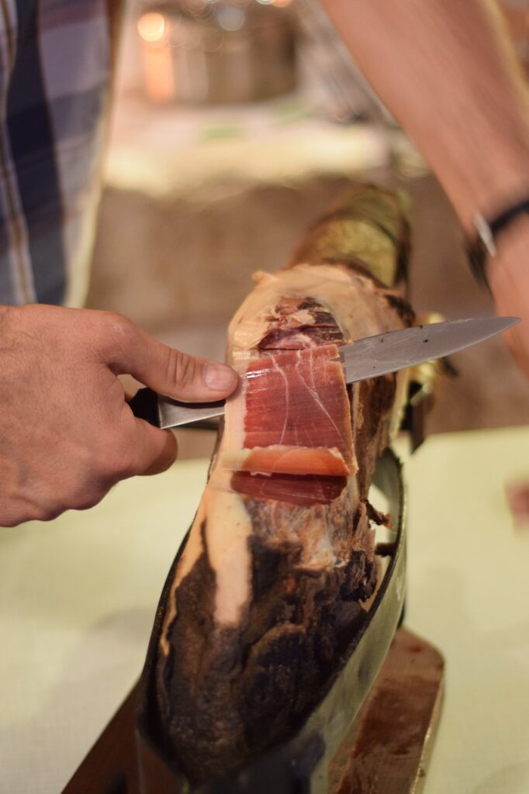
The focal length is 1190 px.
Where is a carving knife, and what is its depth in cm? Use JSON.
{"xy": [351, 361], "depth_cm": 62.3}
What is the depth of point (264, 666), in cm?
57.6
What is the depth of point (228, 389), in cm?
62.2
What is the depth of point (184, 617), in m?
0.581
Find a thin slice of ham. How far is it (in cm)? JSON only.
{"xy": [298, 402], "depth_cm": 60.7}
